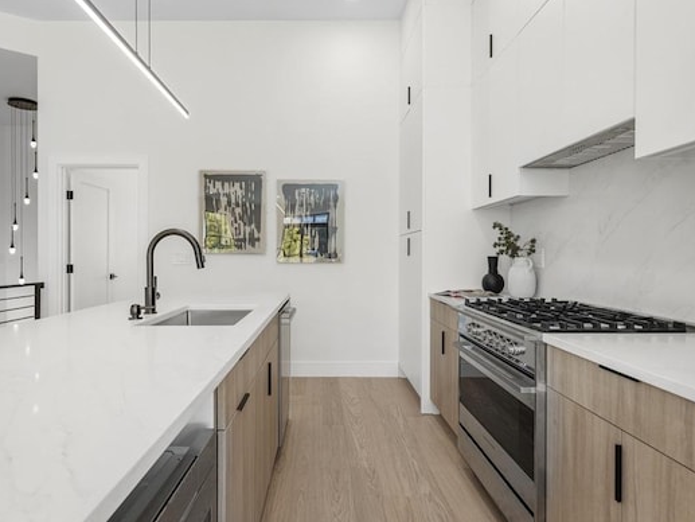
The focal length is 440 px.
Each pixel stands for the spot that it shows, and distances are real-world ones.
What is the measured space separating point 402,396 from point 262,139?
264cm

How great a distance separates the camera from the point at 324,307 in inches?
165

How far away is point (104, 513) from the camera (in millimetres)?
468

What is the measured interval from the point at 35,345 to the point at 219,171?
308cm

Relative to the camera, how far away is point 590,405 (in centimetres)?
135

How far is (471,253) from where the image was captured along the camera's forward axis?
3317 millimetres

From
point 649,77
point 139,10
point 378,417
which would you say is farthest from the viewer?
point 139,10

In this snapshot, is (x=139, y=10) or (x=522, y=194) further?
(x=139, y=10)

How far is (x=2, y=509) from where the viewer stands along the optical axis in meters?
0.43

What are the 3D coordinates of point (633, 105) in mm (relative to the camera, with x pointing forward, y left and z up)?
(1595, -990, 539)

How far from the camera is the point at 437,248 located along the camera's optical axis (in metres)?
3.29

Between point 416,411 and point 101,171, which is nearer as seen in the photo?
point 416,411

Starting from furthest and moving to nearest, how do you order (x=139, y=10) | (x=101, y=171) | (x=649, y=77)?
(x=101, y=171), (x=139, y=10), (x=649, y=77)

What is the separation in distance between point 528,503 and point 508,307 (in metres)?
0.88

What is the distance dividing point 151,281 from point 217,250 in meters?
2.18

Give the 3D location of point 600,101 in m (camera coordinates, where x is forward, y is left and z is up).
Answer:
(1.78, -0.98, 0.62)

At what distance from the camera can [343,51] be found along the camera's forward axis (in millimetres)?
4186

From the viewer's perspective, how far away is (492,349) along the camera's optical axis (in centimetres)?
199

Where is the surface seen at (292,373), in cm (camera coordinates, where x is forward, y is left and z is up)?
(416, 53, -107)

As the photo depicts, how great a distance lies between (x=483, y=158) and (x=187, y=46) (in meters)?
2.97

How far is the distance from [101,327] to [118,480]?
1.22 metres

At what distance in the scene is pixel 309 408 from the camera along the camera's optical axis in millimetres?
3311

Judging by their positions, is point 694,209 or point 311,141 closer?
point 694,209
